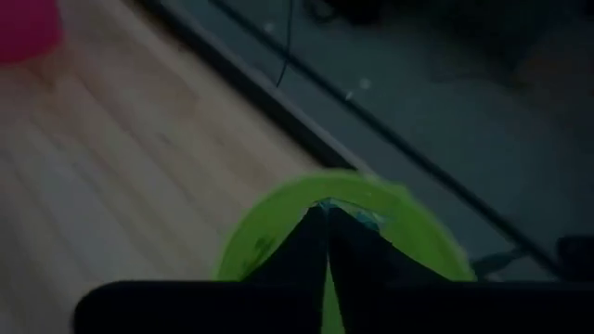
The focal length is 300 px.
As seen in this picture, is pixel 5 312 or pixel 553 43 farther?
pixel 553 43

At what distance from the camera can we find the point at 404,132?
1647 millimetres

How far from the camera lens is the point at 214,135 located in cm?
32.7

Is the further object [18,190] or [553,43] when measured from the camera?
[553,43]

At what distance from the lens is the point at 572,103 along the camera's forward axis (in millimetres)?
2186

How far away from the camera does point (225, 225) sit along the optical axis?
0.274 metres

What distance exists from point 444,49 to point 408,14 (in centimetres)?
45.1

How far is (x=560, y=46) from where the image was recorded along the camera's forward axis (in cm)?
265.7

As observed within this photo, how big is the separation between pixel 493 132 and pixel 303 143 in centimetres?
188.7

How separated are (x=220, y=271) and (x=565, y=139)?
8.237ft

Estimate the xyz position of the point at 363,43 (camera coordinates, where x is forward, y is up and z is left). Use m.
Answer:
(2.055, 0.859, -0.436)

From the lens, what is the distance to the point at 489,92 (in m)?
2.035

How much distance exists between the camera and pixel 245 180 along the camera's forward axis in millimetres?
304

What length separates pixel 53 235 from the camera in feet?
0.787

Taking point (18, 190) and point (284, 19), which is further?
point (284, 19)

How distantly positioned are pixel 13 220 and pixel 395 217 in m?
0.296

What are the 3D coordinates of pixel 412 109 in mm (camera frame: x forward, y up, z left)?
(1771, 351, -665)

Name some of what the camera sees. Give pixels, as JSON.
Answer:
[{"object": "small teal candy", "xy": [357, 215]}]
